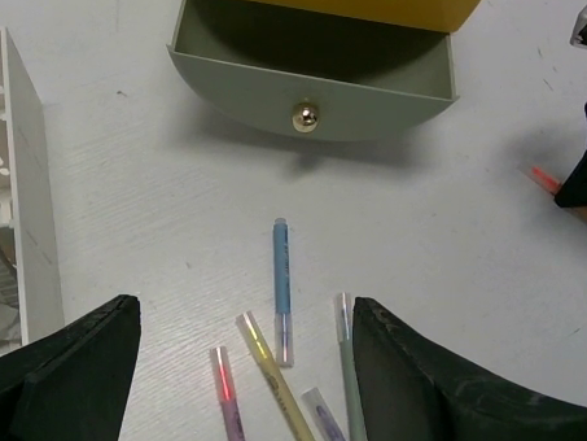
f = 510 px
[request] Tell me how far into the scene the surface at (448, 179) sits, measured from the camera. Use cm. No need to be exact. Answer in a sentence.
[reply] The surface at (448, 179) lies at roughly 48 cm from the camera.
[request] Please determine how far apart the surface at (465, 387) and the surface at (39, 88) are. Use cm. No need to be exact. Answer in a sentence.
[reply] The real-world distance between the surface at (465, 387) and the surface at (39, 88) is approximately 47 cm.
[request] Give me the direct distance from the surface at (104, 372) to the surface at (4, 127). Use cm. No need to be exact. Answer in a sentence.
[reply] A string stretched from the surface at (104, 372) to the surface at (4, 127) would measure 30 cm.
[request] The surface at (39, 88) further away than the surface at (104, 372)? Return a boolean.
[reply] true
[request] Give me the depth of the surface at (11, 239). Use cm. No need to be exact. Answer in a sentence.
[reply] From where the picture was taken, the surface at (11, 239) is about 31 cm away.
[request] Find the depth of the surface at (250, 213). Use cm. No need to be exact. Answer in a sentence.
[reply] From where the picture was taken, the surface at (250, 213) is about 43 cm away.
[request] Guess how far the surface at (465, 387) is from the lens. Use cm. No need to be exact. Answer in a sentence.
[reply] The surface at (465, 387) has a depth from the camera of 8 cm.
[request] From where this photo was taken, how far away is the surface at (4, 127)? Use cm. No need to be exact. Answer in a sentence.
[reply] From the lens, the surface at (4, 127) is about 34 cm away.
